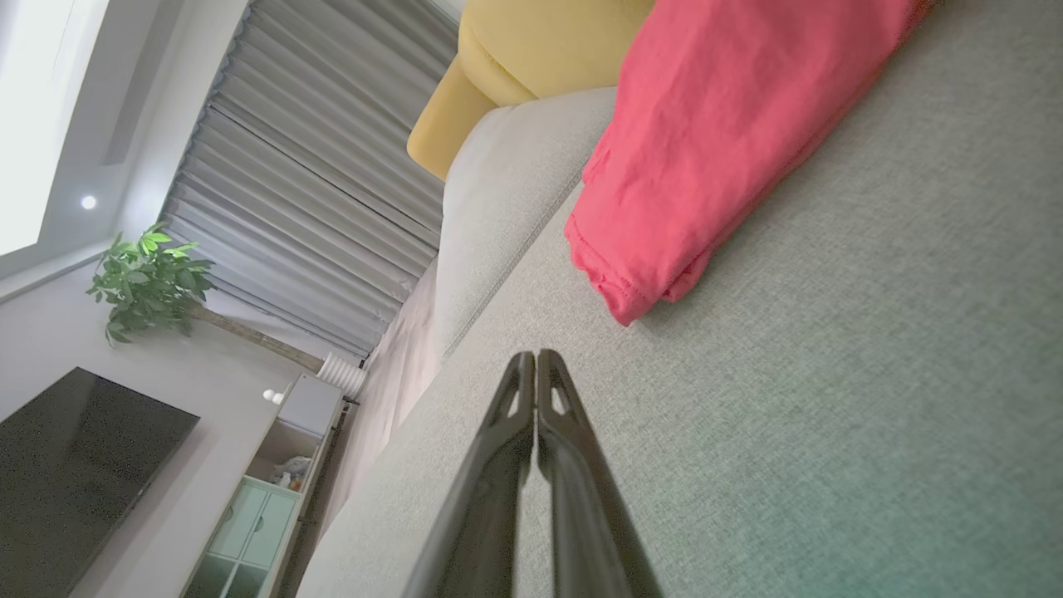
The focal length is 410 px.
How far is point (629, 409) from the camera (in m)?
0.191
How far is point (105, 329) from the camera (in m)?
2.617
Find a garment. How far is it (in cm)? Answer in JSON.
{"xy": [713, 141], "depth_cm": 19.2}
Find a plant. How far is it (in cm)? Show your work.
Pixel: (149, 277)
Endpoints: (142, 232), (156, 329)
Size in pixels = sqrt((156 - 142)^2 + (329 - 232)^2) = 98 px
Physical size: about 68.3 cm
Depth = focal length * physical size / size in pixels = 410 * 68.3 / 98 = 285.7 cm
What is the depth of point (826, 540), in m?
0.116
